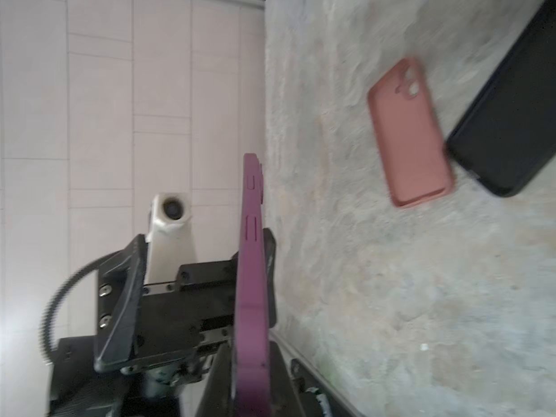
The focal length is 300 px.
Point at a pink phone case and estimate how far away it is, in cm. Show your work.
Position in the image: (407, 131)
Edge pixels: (391, 69), (425, 201)
Size in pixels = sqrt((425 - 391)^2 + (201 - 69)^2) = 136 px
Real size ≈ 15.1 cm
Depth = focal length * real size / size in pixels = 300 * 15.1 / 136 = 33.3 cm
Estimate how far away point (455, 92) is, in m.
0.29
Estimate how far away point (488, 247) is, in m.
0.27
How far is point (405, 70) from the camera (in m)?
0.34
